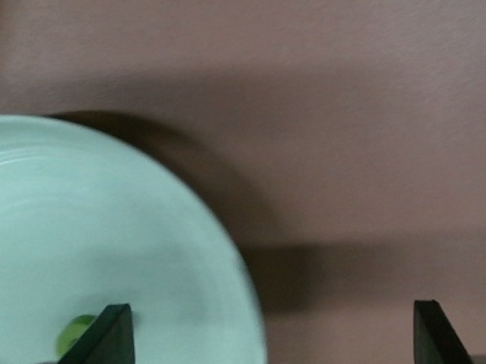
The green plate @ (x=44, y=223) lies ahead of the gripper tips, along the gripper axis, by 5.0 cm.
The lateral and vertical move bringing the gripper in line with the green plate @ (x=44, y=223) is 10.5 cm to the left and 1.5 cm up.
